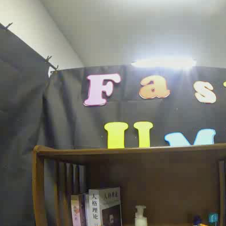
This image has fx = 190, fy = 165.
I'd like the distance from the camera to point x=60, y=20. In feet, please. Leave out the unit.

7.4

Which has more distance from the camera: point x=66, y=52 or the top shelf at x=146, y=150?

point x=66, y=52

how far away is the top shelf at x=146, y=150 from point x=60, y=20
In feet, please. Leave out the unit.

8.6

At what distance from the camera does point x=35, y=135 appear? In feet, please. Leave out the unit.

3.7

